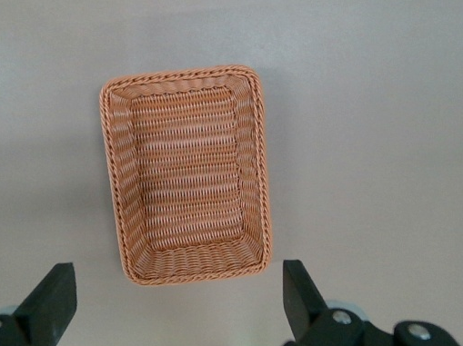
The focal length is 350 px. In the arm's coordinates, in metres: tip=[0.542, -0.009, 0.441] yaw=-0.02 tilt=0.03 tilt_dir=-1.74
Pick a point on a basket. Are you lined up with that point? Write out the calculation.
Basket: at (184, 131)
Going straight down, the gripper lands at: (195, 137)
Gap right in the image ≈ -0.018 m
Gap up in the image ≈ 0.011 m
Image right, in the arm's axes = (cos(yaw), sin(yaw)) = (cos(-0.02), sin(-0.02)) = (1.000, -0.020)
Image up, in the arm's axes = (-sin(yaw), cos(yaw)) = (0.020, 1.000)
Move = gap right · image right + gap up · image up = -0.018 · (1.000, -0.020) + 0.011 · (0.020, 1.000) = (-0.018, 0.011) m
Goal = tip + move = (0.542, -0.009) + (-0.018, 0.011) = (0.524, 0.002) m
Length of the move = √((-0.018)² + 0.011²) = 0.021 m
Lined up (within 0.02 m)? 0.021 ≥ 0.02, so no
